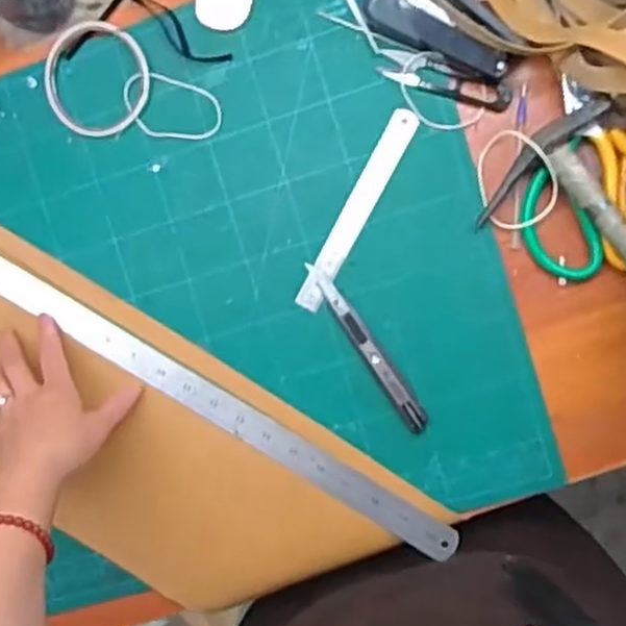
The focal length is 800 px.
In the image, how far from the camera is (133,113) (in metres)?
0.638

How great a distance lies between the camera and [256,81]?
0.632 metres

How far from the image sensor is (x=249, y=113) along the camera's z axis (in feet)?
2.084

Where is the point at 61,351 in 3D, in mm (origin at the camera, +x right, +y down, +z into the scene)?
(-204, 31, 633)

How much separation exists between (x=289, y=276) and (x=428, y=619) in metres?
0.277

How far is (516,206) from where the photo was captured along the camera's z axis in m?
0.618

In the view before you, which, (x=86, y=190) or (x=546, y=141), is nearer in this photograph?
(x=546, y=141)

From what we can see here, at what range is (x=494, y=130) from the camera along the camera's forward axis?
0.623m

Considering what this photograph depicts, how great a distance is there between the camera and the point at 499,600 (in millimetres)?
512

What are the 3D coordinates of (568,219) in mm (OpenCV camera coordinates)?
(191, -70, 622)

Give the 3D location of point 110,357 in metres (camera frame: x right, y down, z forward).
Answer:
(-0.167, 0.037, 0.648)

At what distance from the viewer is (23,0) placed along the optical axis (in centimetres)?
58.6

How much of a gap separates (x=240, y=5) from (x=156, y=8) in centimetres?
6.6

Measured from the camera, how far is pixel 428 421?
64.1 centimetres

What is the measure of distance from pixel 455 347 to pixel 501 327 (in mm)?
38

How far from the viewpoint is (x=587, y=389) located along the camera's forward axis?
24.48 inches

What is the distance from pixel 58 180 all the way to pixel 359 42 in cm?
26.6

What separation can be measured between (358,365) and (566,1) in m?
0.302

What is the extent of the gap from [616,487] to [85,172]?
3.342 feet
